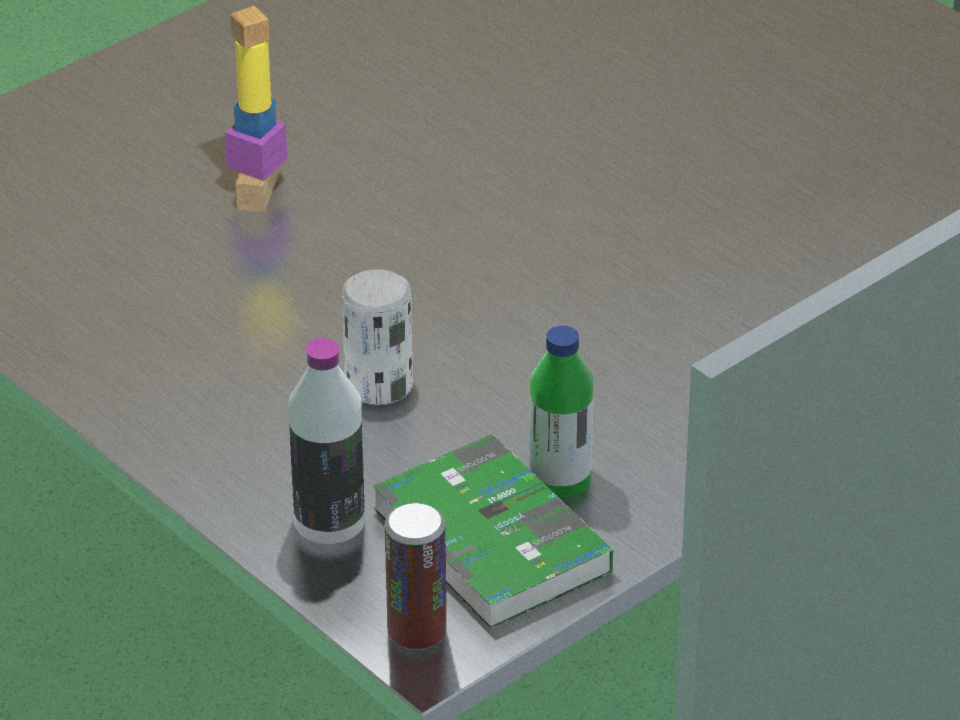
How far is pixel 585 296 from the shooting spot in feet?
11.125

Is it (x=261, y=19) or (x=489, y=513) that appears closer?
(x=489, y=513)

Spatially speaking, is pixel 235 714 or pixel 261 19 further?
pixel 235 714

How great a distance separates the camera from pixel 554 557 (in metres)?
3.044

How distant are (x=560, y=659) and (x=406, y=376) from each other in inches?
27.93

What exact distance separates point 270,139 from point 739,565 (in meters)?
1.117

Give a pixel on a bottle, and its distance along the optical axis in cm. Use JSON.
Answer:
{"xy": [326, 449], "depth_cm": 303.0}

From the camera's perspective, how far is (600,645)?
152.51 inches

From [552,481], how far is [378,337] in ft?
0.725

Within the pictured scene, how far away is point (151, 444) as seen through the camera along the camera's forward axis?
321.3 centimetres

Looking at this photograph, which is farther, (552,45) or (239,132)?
(552,45)

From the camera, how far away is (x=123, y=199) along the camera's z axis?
3.522 meters

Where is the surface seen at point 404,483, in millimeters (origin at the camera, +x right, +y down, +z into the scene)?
(-70, 115, 3124)

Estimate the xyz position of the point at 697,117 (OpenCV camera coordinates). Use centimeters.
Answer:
(23.5, -26.3, 363.7)

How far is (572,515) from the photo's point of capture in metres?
3.089

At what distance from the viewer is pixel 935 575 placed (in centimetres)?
272.2

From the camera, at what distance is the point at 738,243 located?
346.0cm

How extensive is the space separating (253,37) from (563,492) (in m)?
0.598
